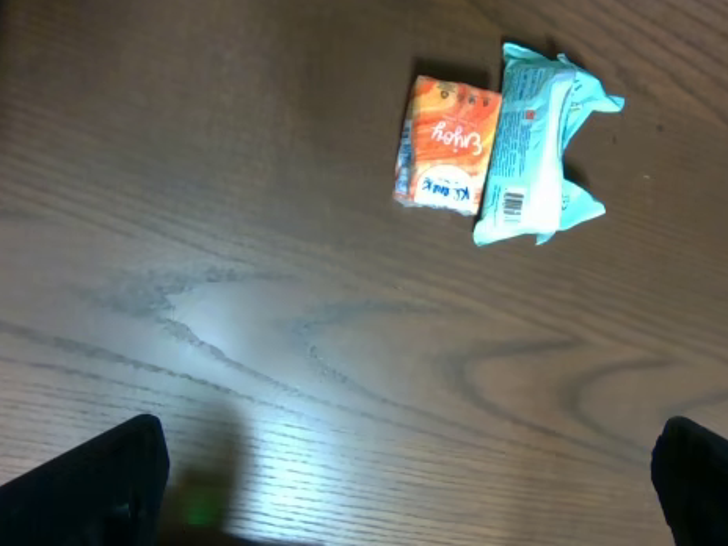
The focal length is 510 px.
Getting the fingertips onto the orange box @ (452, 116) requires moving 2.6 cm right, 1.9 cm up and 23.4 cm forward.
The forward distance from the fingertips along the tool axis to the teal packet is 22.7 cm.
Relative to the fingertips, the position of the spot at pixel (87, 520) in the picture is lower.
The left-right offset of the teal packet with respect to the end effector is 8.0 cm right.
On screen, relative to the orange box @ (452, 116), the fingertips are lower.
